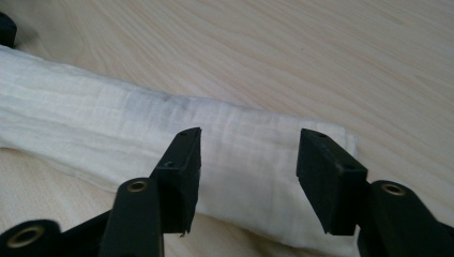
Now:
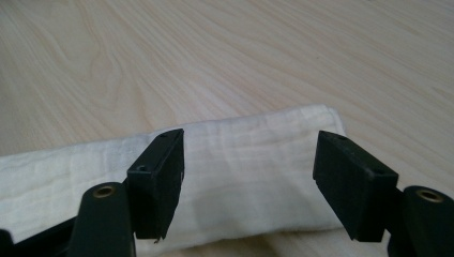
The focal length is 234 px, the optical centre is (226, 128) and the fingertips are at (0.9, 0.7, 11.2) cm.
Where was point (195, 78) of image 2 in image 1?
[180, 72]
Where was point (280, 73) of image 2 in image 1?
[264, 65]
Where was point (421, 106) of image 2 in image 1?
[404, 94]
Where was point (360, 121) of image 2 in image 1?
[344, 110]
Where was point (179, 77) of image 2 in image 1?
[164, 72]
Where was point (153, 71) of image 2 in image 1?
[138, 66]
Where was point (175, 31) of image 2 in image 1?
[159, 27]
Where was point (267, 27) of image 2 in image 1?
[252, 20]
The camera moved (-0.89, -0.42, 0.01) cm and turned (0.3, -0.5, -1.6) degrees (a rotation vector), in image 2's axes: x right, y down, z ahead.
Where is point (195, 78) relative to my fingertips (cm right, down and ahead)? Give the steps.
Match in image 1: (180, 72)
Lens distortion: small
Without the rotation = (180, 72) rotated by (-0.3, 0.5, 1.6) degrees = (184, 72)
Disparity in x = 184 - 195 = -11 px
Pixels from centre = 184 - 226 = -42 px
Depth = (focal length × move right - pixels from centre × move ahead) / disparity = (234 × (-0.89) - (-42) × 0.01) / (-11) = (-208.26 - (-0.42)) / (-11) = -207.84 / (-11) = 18.9 cm
Right of the camera = (x - centre x) × depth / focal length = (195 - 226) × 18.9 / 234 = -2.5 cm
Down from the camera = (y - centre y) × depth / focal length = (78 - 128) × 18.9 / 234 = -4.0 cm
From the fingertips = (right, down, depth) - fingertips = (-2.5, -4.0, 18.9) - (0.9, 0.7, 11.2) = (-3.4, -4.7, 7.7) cm
Between the fingers? no
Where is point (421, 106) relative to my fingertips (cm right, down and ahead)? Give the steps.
Match in image 1: (404, 94)
Lens distortion: small
Without the rotation = (404, 94) rotated by (-0.3, 0.5, 1.6) degrees = (408, 100)
Disparity in x = 408 - 421 = -13 px
Pixels from centre = 408 - 226 = 182 px
Depth = (focal length × move right - pixels from centre × move ahead) / disparity = (234 × (-0.89) - 182 × 0.01) / (-13) = (-208.26 - 1.82) / (-13) = -210.08 / (-13) = 16.2 cm
Right of the camera ≈ 13.7 cm
Down from the camera ≈ -1.5 cm
From the fingertips = (right, down, depth) - fingertips = (13.7, -1.5, 16.2) - (0.9, 0.7, 11.2) = (12.8, -2.2, 5.0) cm
Between the fingers? no
